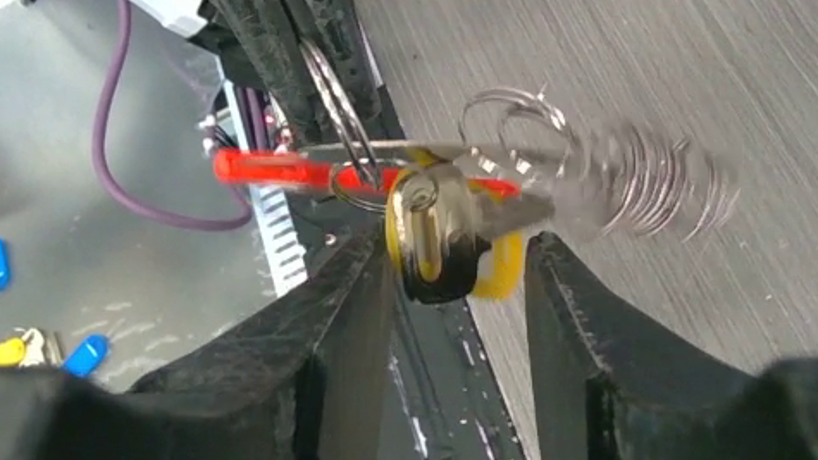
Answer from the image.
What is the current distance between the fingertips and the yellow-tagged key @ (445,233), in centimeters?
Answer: 1.5 cm away.
